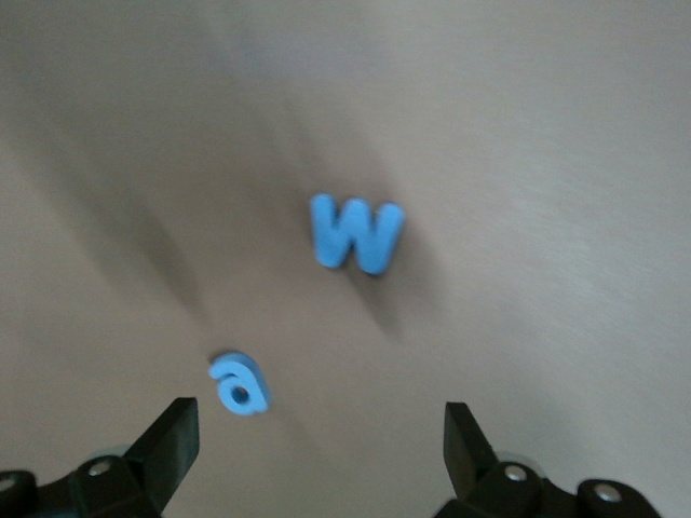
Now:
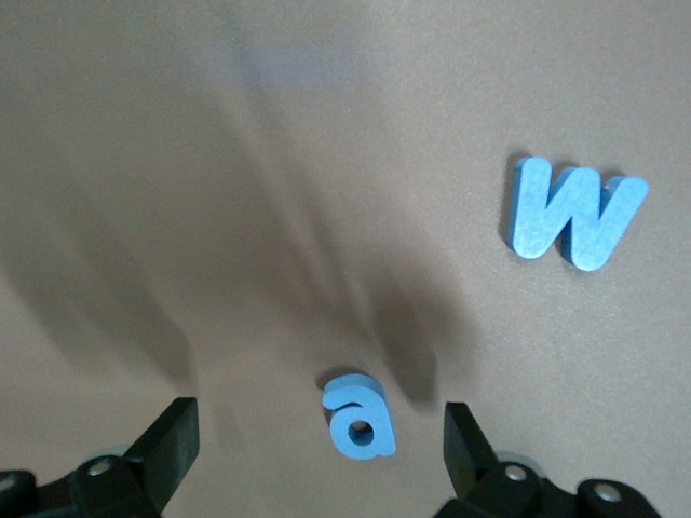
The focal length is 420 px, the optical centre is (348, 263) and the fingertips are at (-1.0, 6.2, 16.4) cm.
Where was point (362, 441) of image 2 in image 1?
[243, 401]
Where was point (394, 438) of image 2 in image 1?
[264, 399]
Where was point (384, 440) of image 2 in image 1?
[258, 400]
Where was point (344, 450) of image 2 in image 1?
[231, 407]
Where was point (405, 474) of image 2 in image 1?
[280, 425]
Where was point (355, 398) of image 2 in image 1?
[232, 370]
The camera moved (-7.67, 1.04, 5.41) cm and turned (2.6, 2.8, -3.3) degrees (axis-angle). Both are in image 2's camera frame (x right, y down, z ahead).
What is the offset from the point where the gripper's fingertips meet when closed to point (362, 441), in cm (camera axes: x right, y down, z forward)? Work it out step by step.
Same point in image 1: (243, 401)
Lens distortion: small
Without the rotation = (243, 401) rotated by (-2.6, -2.8, 3.3) degrees = (210, 417)
Parallax in x = 210 - 362 = -152 px
Pixels from centre = 210 - 348 = -138 px
Depth = (focal length · move right - pixels from centre · move ahead) / parallax = (420 · (-7.67) - (-138) · 5.41) / (-152) = (-3221.4 - (-746.58)) / (-152) = -2474.82 / (-152) = 16.3 cm
Right of the camera = (x - centre x) · depth / focal length = (362 - 348) · 16.3 / 420 = 0.5 cm
Down from the camera = (y - centre y) · depth / focal length = (441 - 263) · 16.3 / 420 = 6.9 cm
Offset = (right, down, depth) - fingertips = (0.5, 6.9, 16.3) - (-1.0, 6.2, 16.4) = (1.5, 0.7, -0.1) cm
Between the fingers? yes
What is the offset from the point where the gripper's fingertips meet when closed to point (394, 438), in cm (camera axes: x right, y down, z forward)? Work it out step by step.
Same point in image 1: (264, 399)
Lens distortion: small
Without the rotation = (264, 399) rotated by (-2.6, -2.8, 3.3) degrees = (232, 416)
Parallax in x = 232 - 394 = -162 px
Pixels from centre = 232 - 348 = -116 px
Depth = (focal length · move right - pixels from centre · move ahead) / parallax = (420 · (-7.67) - (-116) · 5.41) / (-162) = (-3221.4 - (-627.56)) / (-162) = -2593.84 / (-162) = 16.0 cm
Right of the camera = (x - centre x) · depth / focal length = (394 - 348) · 16.0 / 420 = 1.8 cm
Down from the camera = (y - centre y) · depth / focal length = (438 - 263) · 16.0 / 420 = 6.7 cm
Offset = (right, down, depth) - fingertips = (1.8, 6.7, 16.0) - (-1.0, 6.2, 16.4) = (2.8, 0.5, -0.4) cm
Between the fingers? maybe
